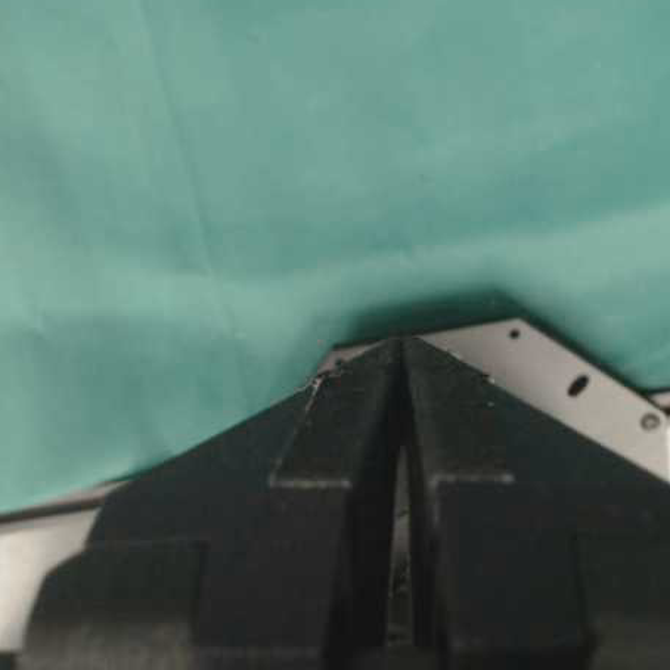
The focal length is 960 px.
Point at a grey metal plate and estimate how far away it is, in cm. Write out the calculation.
Location: (560, 377)
Opposite edges: (467, 326), (666, 451)
Size in the image = √((666 − 467)² + (451 − 326)²) = 235 px
True size ≈ 10.6 cm
Depth = focal length × true size / size in the image = 960 × 10.6 / 235 = 43.3 cm
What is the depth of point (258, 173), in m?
0.417
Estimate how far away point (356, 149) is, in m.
0.413
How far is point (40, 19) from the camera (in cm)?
39.3
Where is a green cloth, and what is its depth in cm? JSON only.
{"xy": [384, 139], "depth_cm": 41.1}
